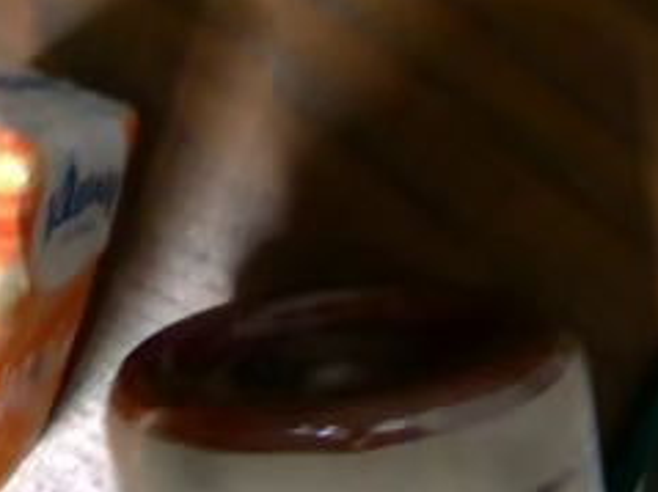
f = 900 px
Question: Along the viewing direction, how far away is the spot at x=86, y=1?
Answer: About 15.3 cm

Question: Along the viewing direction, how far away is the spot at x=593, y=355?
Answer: About 15.8 cm

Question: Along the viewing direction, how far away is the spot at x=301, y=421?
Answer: About 9.3 cm

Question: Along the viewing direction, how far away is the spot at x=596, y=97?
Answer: About 15.0 cm

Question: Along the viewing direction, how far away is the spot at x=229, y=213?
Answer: About 15.8 cm

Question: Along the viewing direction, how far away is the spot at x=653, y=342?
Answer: About 15.7 cm

